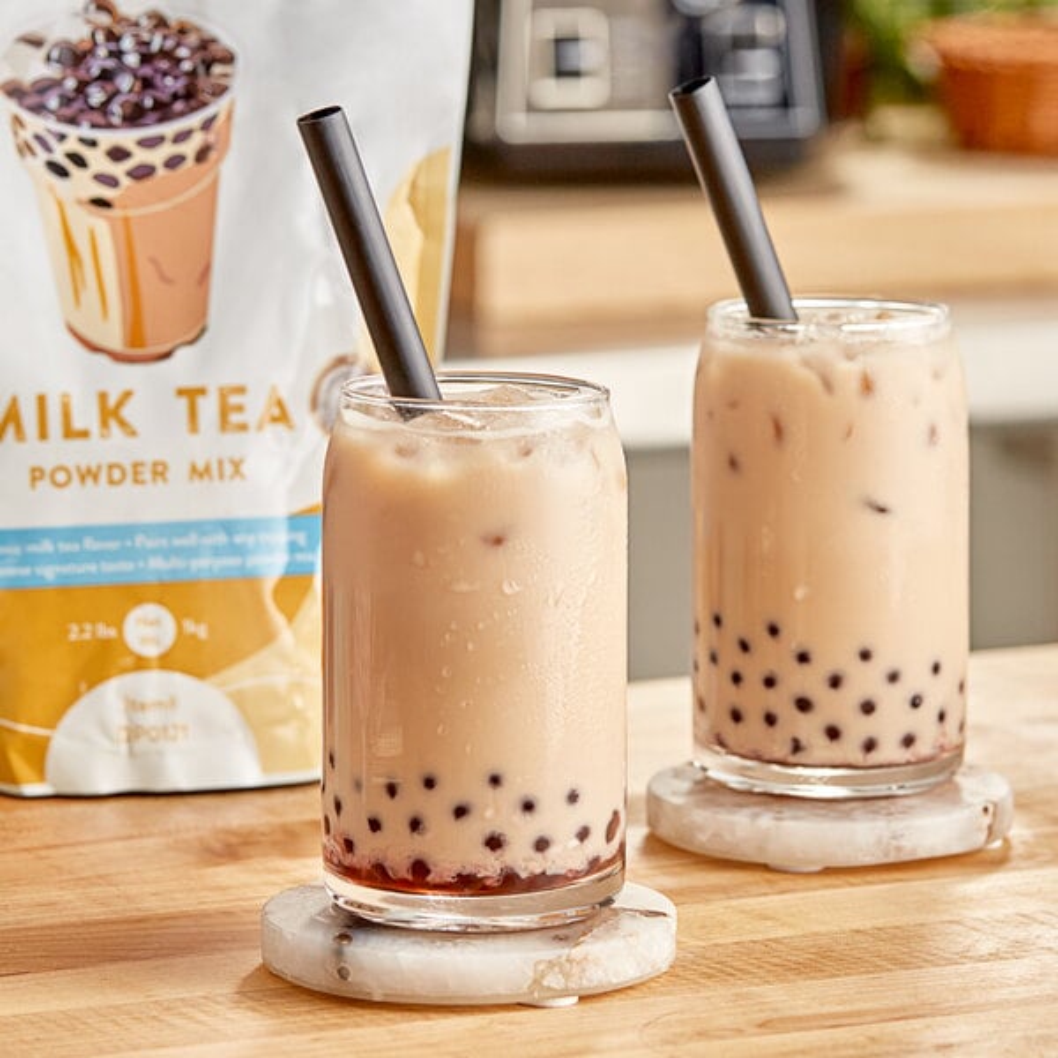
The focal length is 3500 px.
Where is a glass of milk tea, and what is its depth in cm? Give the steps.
Pixel: (476, 655)
Endpoints: (471, 930), (476, 374)
Size in the image = sqrt((476 - 471)**2 + (930 - 374)**2) = 556 px
Physical size ~ 13.4 cm
Depth = focal length * physical size / size in the image = 3500 * 13.4 / 556 = 84.4 cm
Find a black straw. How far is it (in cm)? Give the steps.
Pixel: (369, 254)
Endpoints: (320, 110), (422, 399)
Size in the image = sqrt((422 - 320)**2 + (399 - 110)**2) = 306 px
Physical size ~ 7.4 cm
Depth = focal length * physical size / size in the image = 3500 * 7.4 / 306 = 84.6 cm
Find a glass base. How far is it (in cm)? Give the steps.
Pixel: (480, 905)
Endpoints: (339, 905), (610, 901)
Size in the image = sqrt((610 - 339)**2 + (905 - 901)**2) = 271 px
Physical size ~ 6.7 cm
Depth = focal length * physical size / size in the image = 3500 * 6.7 / 271 = 86.5 cm
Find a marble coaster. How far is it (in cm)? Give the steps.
Pixel: (466, 958)
Endpoints: (261, 951), (674, 954)
Size in the image = sqrt((674 - 261)**2 + (954 - 951)**2) = 413 px
Physical size ~ 10.0 cm
Depth = focal length * physical size / size in the image = 3500 * 10.0 / 413 = 84.7 cm
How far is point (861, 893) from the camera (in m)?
0.93
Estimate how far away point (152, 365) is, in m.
1.01
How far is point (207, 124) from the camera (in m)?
1.01
